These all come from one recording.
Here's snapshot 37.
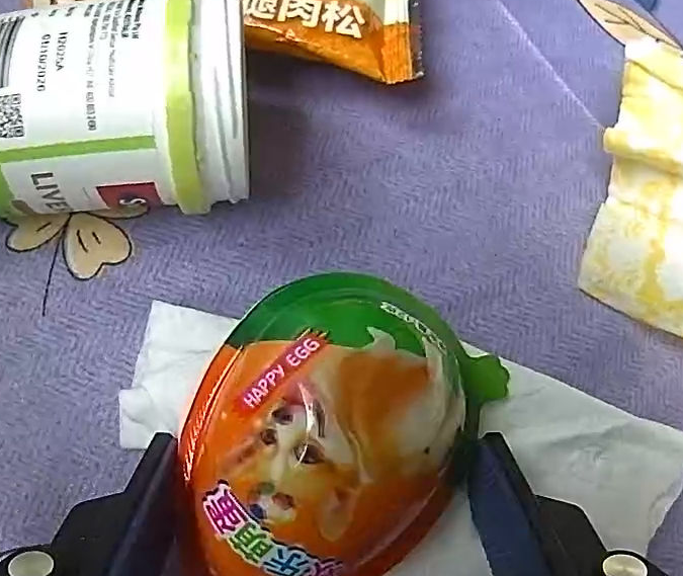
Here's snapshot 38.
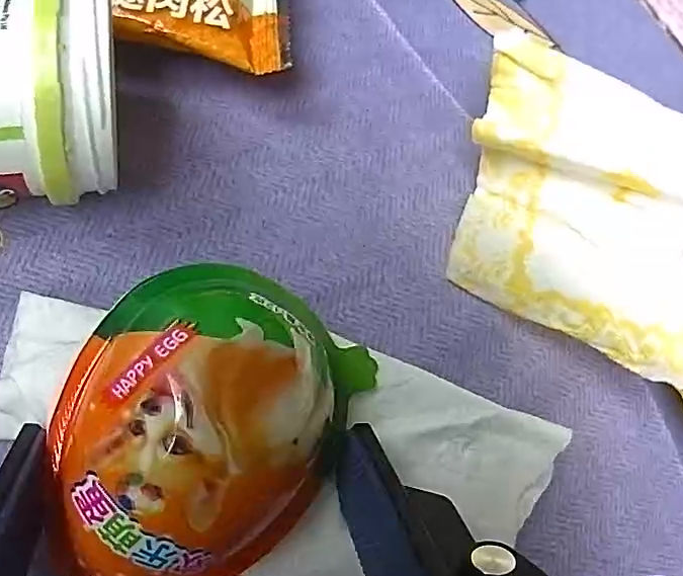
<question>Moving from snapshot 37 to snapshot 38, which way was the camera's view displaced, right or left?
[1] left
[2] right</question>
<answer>2</answer>
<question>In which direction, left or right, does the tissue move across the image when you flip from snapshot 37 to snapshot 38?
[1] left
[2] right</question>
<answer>1</answer>
